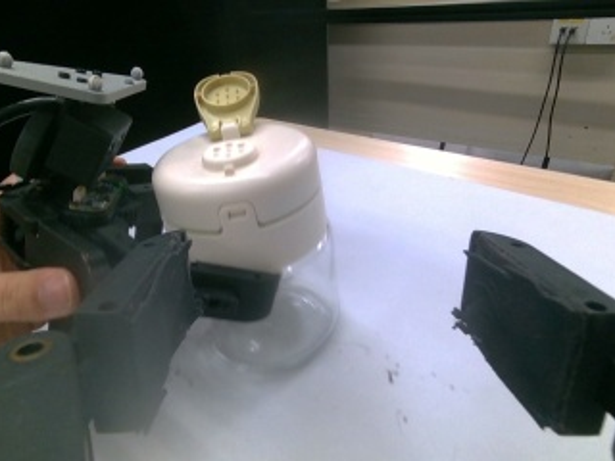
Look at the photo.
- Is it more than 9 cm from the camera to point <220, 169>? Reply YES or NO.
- YES.
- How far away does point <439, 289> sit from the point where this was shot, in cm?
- That's 26.8 cm.
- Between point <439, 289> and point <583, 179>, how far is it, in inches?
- Around 9.6 in.
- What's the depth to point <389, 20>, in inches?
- I'd say 42.8 in.
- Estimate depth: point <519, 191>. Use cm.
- That's 40.3 cm.
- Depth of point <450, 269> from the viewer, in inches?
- Around 11.1 in.
